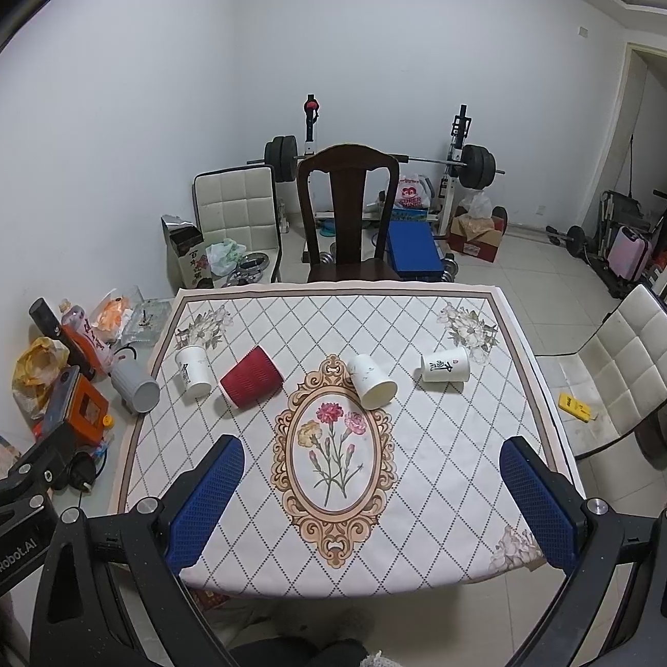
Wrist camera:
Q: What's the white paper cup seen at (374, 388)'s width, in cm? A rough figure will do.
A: 6 cm.
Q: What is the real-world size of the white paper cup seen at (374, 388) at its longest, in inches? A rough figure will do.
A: 4 in.
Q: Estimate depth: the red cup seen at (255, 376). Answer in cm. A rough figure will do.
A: 54 cm.
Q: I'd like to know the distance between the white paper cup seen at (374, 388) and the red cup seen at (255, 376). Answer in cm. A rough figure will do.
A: 22 cm.
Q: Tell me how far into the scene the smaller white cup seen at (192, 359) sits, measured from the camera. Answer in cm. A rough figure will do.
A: 56 cm.
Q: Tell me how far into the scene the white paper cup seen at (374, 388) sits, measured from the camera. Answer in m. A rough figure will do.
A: 0.54 m.
